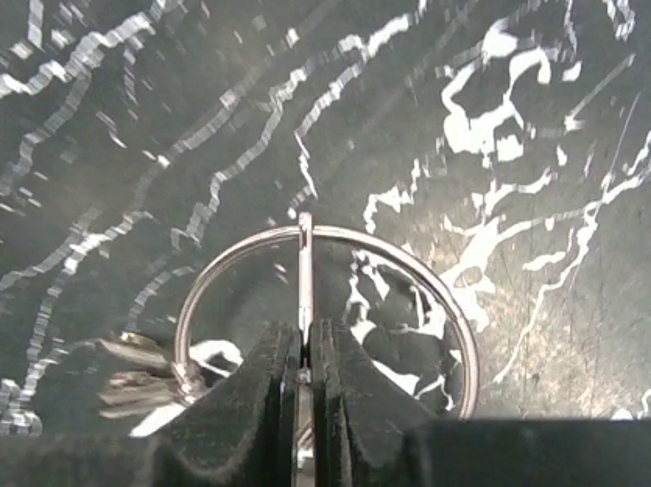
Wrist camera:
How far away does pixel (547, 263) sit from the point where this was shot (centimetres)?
18.2 cm
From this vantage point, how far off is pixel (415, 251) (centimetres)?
18.8 cm
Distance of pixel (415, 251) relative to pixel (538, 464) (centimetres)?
15.7 cm
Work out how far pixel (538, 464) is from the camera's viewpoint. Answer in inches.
1.3 in
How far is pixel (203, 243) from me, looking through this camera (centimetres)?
19.8 cm
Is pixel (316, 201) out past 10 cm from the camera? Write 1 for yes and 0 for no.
1
